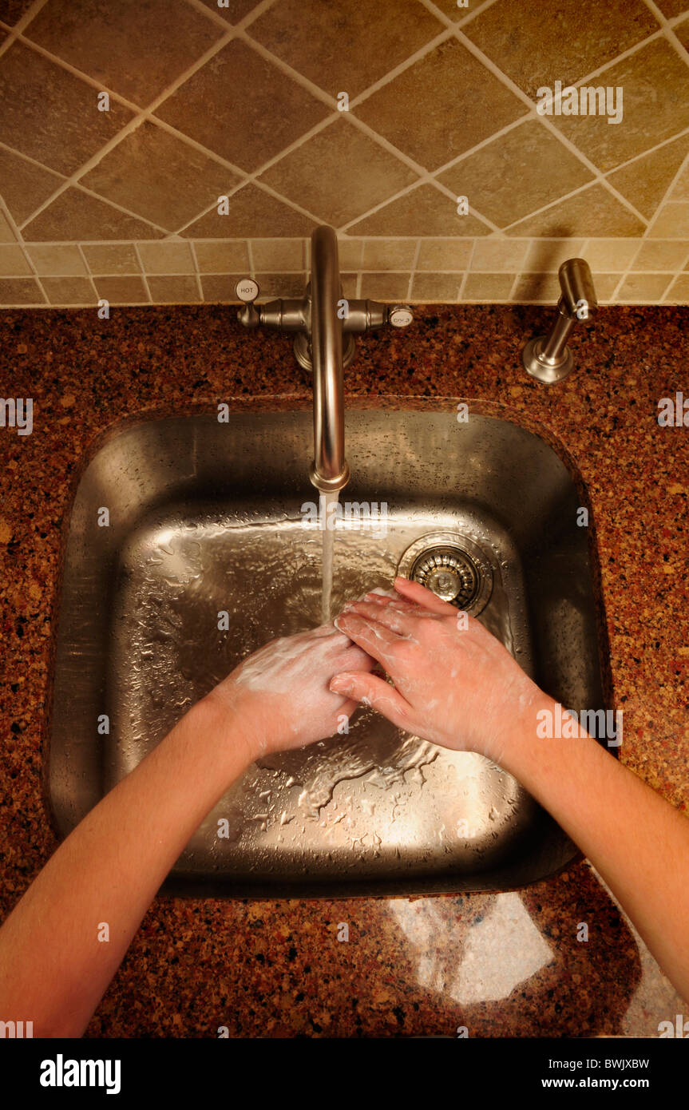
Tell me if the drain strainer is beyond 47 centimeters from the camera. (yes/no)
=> yes
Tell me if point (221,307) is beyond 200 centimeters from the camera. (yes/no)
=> no
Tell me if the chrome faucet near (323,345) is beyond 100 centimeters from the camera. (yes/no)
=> no
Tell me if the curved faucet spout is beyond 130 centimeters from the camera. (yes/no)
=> no
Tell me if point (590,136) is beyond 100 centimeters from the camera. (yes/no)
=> no
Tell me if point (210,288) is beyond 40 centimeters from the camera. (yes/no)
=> yes
